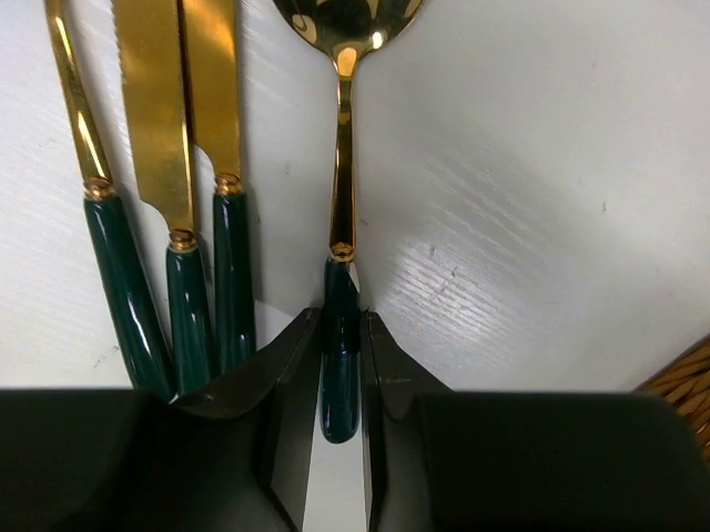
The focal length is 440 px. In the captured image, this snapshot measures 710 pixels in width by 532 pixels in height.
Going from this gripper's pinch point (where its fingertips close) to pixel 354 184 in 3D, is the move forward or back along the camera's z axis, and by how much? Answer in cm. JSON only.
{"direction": "back", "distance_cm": 2.8}

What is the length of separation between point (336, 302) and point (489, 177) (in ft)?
0.19

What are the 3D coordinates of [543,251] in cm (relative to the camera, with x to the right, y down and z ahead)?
(5.9, -0.6, 13.7)

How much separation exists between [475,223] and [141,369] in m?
0.12

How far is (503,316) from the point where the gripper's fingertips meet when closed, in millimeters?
57

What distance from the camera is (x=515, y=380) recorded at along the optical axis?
16.8cm

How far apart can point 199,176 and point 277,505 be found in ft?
0.28

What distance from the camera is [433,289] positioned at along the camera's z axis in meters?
0.14

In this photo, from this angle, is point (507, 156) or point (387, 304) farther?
point (387, 304)

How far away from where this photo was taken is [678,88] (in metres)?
0.11

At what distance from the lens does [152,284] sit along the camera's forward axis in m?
0.14

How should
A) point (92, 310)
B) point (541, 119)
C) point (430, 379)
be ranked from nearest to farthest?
point (430, 379) → point (541, 119) → point (92, 310)

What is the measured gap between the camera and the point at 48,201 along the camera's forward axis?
0.12 metres

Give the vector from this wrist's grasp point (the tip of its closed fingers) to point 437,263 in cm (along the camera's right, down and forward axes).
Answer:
(3.2, -1.9, -1.1)

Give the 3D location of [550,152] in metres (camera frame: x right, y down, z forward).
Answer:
(0.054, -0.033, 0.120)

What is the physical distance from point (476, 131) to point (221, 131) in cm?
6.7

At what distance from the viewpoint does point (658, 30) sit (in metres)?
0.10

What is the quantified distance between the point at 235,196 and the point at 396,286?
5.8 centimetres

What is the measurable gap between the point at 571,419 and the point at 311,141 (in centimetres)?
10.0

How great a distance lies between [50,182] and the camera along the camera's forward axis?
0.395 ft

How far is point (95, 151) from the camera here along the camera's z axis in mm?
113

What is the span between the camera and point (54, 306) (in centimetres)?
14.3

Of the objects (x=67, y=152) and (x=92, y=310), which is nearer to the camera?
(x=67, y=152)

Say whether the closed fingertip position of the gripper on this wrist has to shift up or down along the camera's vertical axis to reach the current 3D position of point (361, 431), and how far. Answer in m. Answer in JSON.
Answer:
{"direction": "down", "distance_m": 0.050}

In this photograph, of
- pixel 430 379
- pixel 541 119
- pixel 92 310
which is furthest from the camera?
pixel 92 310

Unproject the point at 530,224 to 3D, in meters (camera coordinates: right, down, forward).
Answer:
(0.053, -0.014, 0.132)
